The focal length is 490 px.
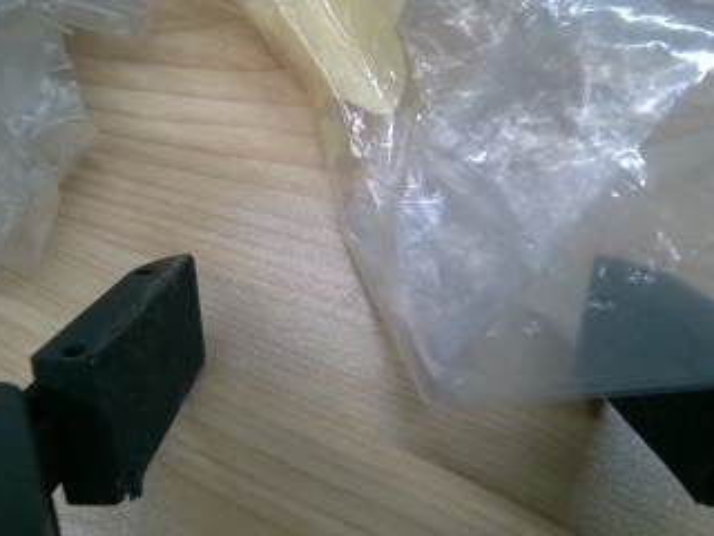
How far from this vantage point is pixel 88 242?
0.368 feet

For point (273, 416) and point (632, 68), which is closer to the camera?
point (273, 416)

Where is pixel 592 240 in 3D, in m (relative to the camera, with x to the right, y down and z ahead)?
(0.049, -0.006, 0.102)

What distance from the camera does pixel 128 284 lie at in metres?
0.072

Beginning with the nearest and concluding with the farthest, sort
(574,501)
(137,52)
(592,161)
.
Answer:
(574,501) < (592,161) < (137,52)

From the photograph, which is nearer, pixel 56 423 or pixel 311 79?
pixel 56 423

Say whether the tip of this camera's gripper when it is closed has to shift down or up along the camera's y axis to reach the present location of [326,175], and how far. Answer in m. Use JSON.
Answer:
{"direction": "up", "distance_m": 0.029}

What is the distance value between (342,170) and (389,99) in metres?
0.025

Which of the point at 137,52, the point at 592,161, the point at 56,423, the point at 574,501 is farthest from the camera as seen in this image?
the point at 137,52

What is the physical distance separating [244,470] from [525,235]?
72mm

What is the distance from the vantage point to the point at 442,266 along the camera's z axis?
0.098 m

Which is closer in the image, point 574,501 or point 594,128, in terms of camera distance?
point 574,501

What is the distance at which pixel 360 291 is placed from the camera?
0.105 meters

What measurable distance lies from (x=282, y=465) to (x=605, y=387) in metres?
0.060

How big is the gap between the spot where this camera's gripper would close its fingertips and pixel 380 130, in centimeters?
4.0

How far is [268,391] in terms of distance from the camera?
0.097 meters

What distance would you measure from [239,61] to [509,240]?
0.309ft

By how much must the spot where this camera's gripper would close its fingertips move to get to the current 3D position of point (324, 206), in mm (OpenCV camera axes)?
(-15, -21, 3)

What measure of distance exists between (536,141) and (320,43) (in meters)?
0.059

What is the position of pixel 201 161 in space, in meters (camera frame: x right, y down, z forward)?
(-0.040, -0.027, 0.124)

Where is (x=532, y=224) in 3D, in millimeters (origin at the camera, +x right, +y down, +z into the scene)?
(37, -9, 102)

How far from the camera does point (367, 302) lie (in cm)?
10.4

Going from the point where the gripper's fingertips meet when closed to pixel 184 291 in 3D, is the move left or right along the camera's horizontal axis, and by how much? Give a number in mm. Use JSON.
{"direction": "left", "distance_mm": 36}

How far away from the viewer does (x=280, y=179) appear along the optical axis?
121 mm

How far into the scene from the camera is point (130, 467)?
64 millimetres

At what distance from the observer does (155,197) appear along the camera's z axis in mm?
118

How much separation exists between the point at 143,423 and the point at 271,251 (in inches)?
2.06
